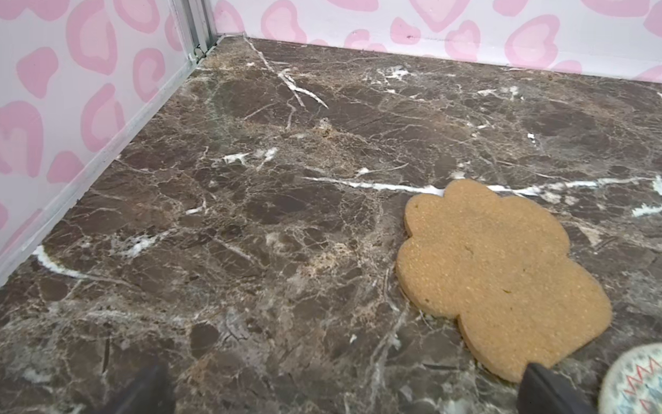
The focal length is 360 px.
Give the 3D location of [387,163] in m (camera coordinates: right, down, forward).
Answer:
(0.046, -0.033, 0.286)

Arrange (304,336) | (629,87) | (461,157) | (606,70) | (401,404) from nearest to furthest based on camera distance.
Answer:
1. (401,404)
2. (304,336)
3. (461,157)
4. (629,87)
5. (606,70)

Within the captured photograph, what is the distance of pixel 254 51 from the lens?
40.6 cm

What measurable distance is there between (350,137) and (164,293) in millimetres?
177

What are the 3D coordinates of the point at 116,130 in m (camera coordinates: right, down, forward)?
(-0.225, -0.077, 0.382)

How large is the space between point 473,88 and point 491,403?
0.27 metres

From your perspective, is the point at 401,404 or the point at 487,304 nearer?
the point at 401,404

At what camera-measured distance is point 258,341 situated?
202 mm

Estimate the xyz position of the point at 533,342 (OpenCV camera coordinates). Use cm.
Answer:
(10.6, 6.6, 19.1)

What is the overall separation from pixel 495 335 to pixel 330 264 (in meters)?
0.10

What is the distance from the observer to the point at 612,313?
0.21 m

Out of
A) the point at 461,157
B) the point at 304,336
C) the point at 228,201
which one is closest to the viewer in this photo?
the point at 304,336

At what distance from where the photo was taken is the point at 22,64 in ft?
0.91

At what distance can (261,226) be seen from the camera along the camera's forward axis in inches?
9.83

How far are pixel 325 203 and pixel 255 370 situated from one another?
111mm

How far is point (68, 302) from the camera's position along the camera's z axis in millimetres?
218

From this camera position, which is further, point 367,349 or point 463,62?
point 463,62

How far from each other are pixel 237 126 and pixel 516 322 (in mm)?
253

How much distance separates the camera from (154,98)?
0.43 m

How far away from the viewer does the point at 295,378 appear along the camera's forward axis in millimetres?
190

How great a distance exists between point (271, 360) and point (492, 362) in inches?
4.45

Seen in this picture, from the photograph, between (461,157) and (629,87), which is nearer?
(461,157)

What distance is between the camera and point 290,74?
0.37 m
